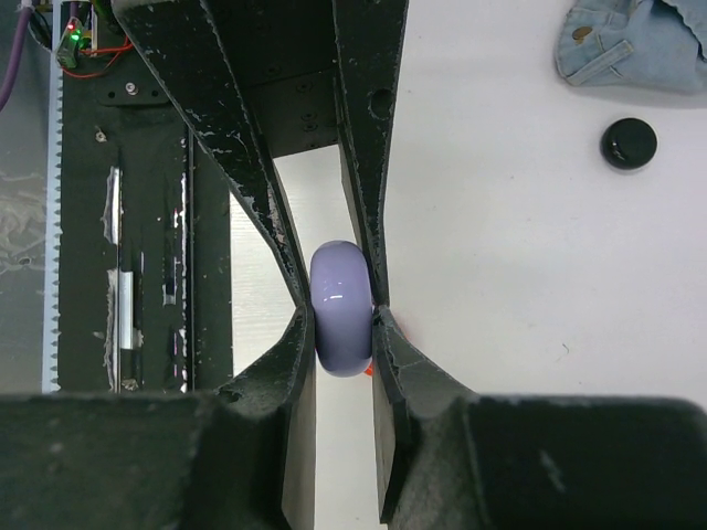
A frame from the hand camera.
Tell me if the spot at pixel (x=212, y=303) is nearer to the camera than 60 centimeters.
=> yes
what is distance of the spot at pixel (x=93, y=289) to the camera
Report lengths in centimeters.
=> around 38.6 centimeters
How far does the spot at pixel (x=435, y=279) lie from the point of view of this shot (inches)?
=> around 15.7 inches
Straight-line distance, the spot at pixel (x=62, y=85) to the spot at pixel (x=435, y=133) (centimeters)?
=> around 35.6 centimeters
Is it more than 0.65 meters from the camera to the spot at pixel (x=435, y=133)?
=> no
